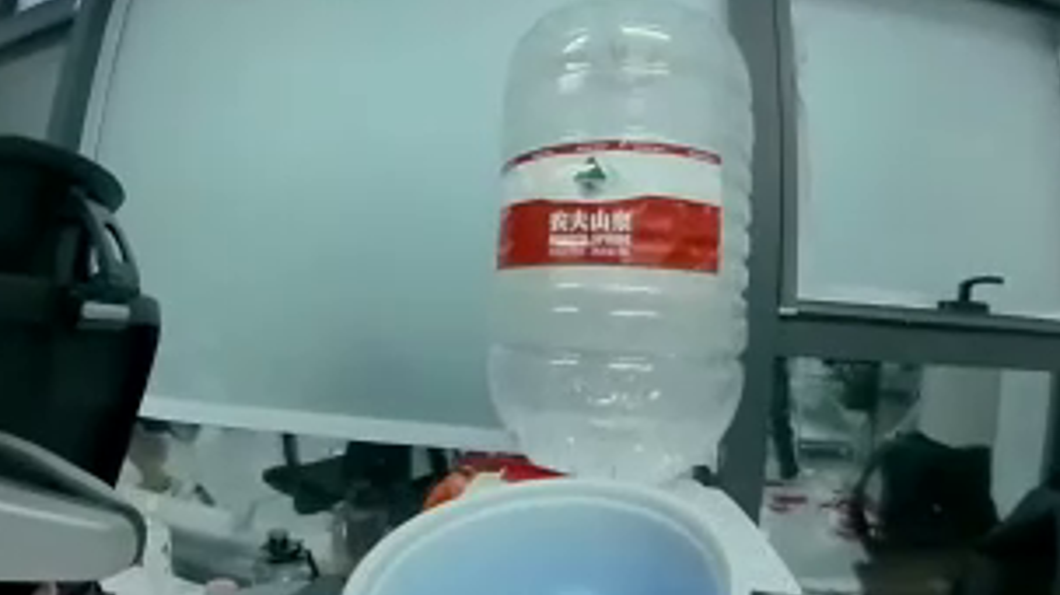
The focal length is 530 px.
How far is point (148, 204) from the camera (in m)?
1.08
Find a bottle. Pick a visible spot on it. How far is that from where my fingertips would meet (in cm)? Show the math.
Where the fingertips would meet: pixel (509, 590), depth ~ 10.7 cm
Bottle: pixel (617, 327), depth ~ 38.8 cm
Ahead = object depth - fingertip depth = 38.8 - 10.7 = 28.1 cm
Right of the fingertips ~ 6.2 cm
Down from the fingertips ~ -6.3 cm
Total distance = sqrt(ahead**2 + right**2 + down**2) = sqrt(28.1**2 + 6.2**2 + (-6.3)**2) = 29.5 cm
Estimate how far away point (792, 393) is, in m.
0.98
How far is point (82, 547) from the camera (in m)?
0.14
